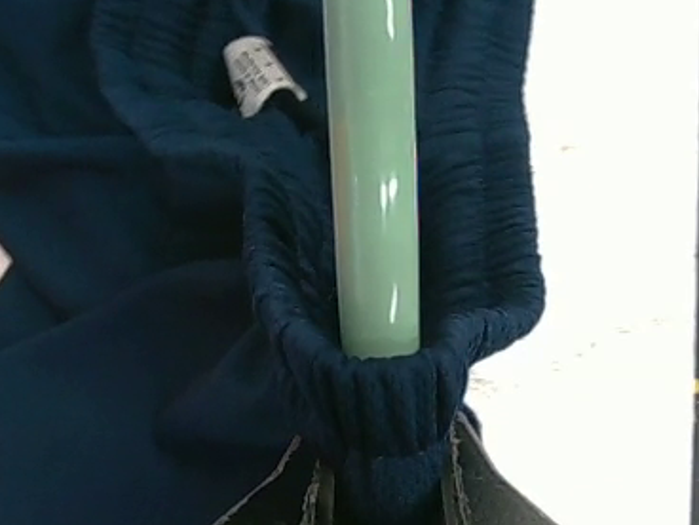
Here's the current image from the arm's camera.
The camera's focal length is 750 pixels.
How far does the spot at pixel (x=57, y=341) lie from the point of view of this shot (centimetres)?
About 24.1 centimetres
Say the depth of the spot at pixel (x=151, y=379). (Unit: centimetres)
About 23.0 centimetres
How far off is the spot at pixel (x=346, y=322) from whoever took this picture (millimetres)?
About 109 millimetres
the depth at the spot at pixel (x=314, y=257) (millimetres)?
About 122 millimetres
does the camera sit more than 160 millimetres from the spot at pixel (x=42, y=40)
Yep
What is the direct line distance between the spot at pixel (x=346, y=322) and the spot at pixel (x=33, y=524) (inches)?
About 6.7 inches
